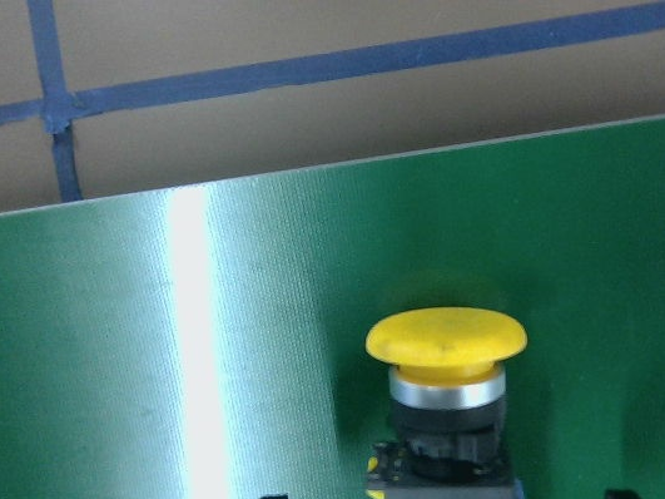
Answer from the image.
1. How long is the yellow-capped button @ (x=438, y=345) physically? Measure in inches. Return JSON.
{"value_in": 1.7}
